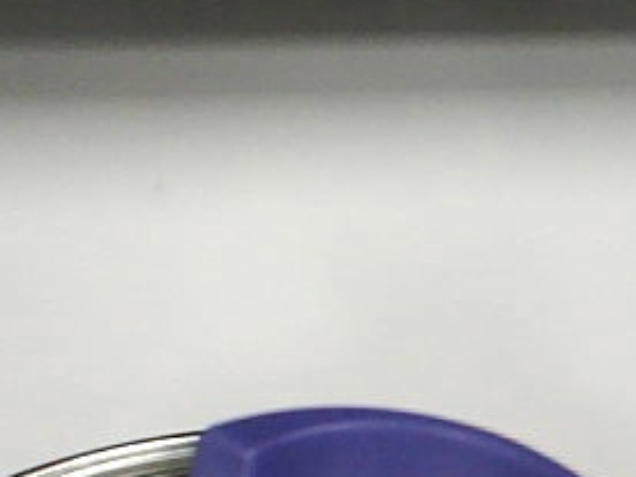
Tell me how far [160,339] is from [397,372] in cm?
9.0

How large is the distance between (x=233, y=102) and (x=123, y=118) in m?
0.036

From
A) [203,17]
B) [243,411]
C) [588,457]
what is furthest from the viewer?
[588,457]

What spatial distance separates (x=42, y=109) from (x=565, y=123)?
17.8cm

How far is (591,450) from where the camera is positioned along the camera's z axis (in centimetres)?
45.5

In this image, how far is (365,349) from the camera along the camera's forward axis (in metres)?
0.423

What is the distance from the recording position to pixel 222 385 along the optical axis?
42.0cm

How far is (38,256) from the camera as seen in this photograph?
391mm

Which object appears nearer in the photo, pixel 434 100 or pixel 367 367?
pixel 434 100

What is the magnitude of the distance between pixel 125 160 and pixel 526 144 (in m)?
0.139

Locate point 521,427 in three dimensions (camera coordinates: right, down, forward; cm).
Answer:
(8.1, 7.5, 44.6)

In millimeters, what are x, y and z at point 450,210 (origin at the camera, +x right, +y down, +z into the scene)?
(48, -10, 408)

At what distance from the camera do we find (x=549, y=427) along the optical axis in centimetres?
44.8

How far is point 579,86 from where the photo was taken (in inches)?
15.69

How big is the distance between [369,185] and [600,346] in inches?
4.59

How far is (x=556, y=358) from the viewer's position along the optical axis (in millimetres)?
436

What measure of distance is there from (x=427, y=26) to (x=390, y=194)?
59 mm

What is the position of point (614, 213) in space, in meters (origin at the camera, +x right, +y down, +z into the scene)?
(0.110, -0.009, 0.418)

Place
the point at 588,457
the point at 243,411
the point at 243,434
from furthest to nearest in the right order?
the point at 588,457 > the point at 243,411 > the point at 243,434

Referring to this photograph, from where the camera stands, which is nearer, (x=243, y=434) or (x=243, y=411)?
(x=243, y=434)

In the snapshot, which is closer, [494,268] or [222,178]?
[222,178]

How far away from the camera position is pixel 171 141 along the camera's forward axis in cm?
38.4

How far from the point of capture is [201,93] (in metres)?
0.380
